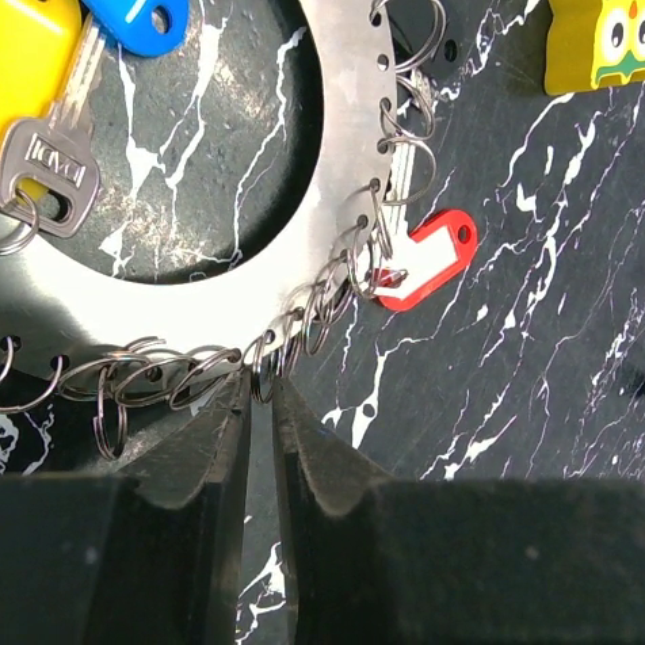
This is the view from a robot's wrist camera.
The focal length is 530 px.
Which side border of the image, right or left, has less space between it and the yellow-headed key at pixel (25, 35)?
[a] left
[b] right
[a] left
Supposing the image were spun a quarter turn twice, would the blue tag at pixel (148, 22) lie to the left or right of the yellow-headed key at pixel (25, 35)?
[a] right
[b] left
[b] left
To find the blue tag at pixel (148, 22) in a copy of this photo flipped top-to-bottom, should you look on the right or left?
[a] right
[b] left
[b] left
